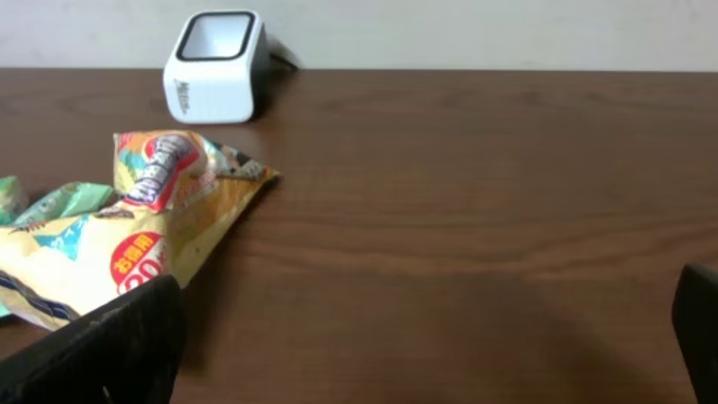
| the yellowish wrapper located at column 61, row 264 depth | 0.226 metres |
